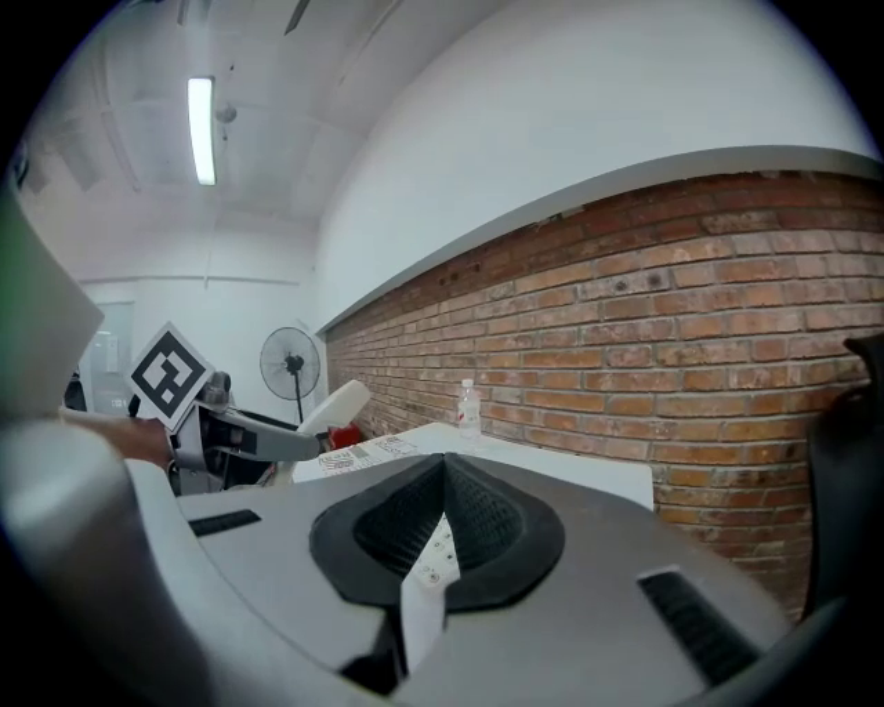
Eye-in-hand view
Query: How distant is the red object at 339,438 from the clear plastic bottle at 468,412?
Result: 133.0 cm
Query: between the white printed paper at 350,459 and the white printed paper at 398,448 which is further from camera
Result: the white printed paper at 398,448
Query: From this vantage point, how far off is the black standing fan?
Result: 202.7 cm
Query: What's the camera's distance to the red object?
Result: 145.2 cm
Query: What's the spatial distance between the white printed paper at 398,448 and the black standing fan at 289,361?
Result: 214.9 cm
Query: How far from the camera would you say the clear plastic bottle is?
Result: 58.7 cm
